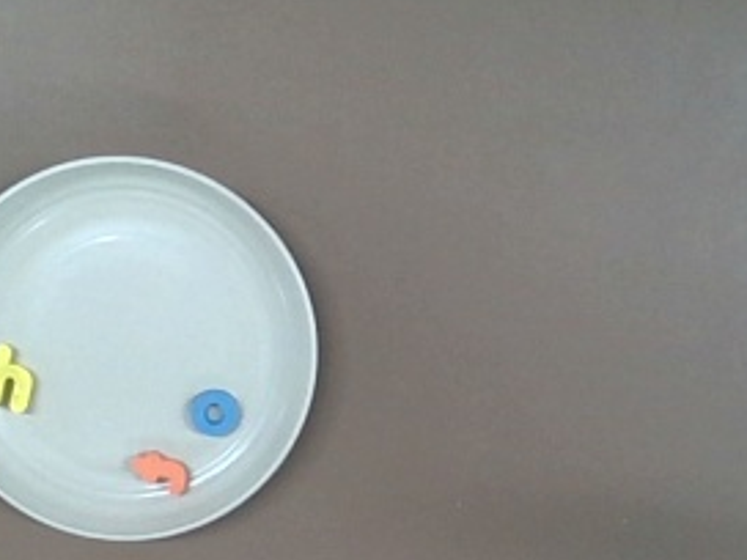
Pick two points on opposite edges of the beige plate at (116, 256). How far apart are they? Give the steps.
Physical span ~ 20.0 cm
Edges: (123, 157), (123, 542)
Apparent span = 542 - 157 = 385 px
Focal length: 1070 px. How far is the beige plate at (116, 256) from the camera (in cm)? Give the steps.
Depth = focal length * physical span / apparent span = 1070 * 20.0 / 385 = 55.6 cm
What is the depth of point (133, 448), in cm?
57.4
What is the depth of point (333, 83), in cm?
54.4
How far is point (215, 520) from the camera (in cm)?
58.6
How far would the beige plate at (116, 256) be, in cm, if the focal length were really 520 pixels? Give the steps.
Depth = focal length * physical span / apparent span = 520 * 20.0 / 385 = 27.0 cm
